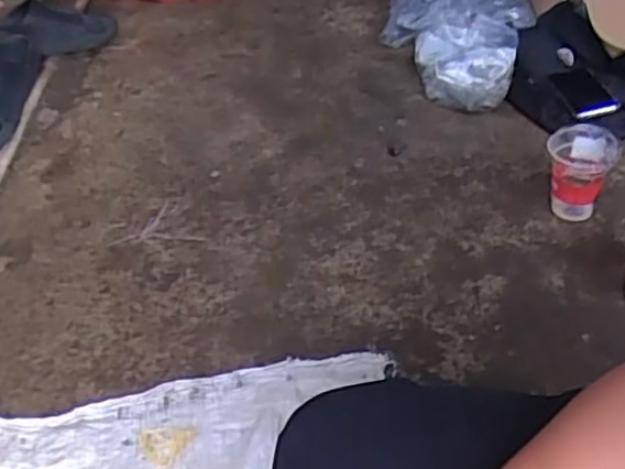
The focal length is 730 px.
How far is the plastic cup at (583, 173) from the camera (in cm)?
101.2
